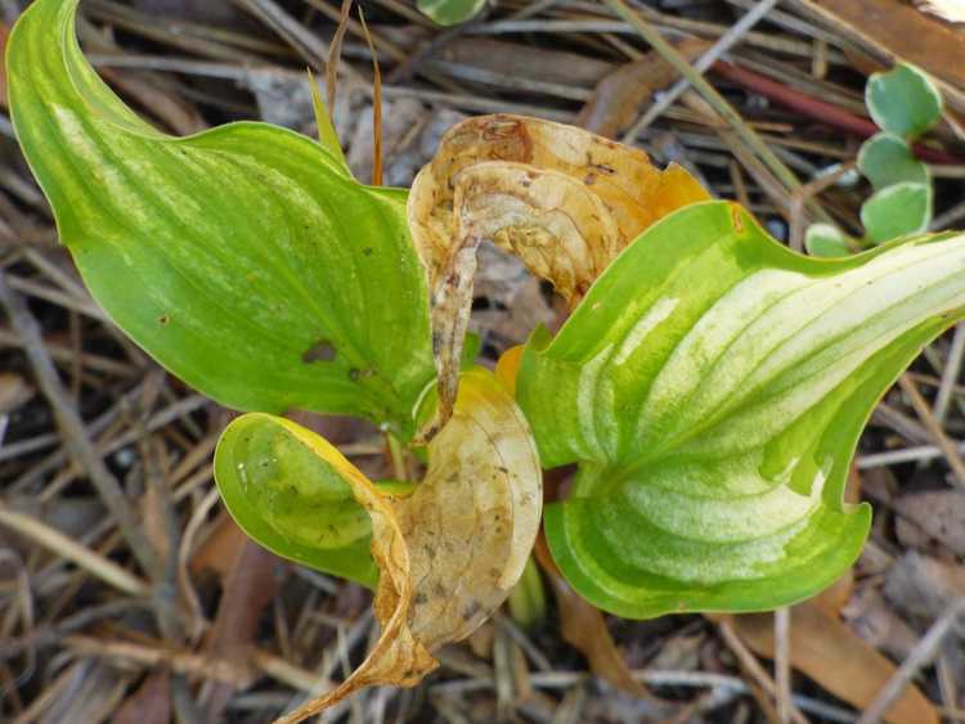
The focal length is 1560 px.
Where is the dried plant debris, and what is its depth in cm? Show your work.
Pixel: (529, 215)
Edges: (426, 269), (645, 153)
Span in the image = sqrt((645 - 426)^2 + (269 - 153)^2) = 248 px
Actual span: about 4.9 cm
Depth = focal length * actual span / span in the image = 1560 * 4.9 / 248 = 30.8 cm
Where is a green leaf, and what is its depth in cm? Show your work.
Pixel: (294, 497)
Edges: (227, 427), (375, 583)
Span in the image = sqrt((375 - 227)^2 + (583 - 427)^2) = 215 px
Actual span: about 4.8 cm
Depth = focal length * actual span / span in the image = 1560 * 4.8 / 215 = 34.8 cm
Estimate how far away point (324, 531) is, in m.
0.36
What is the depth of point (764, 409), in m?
0.33
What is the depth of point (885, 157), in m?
0.42
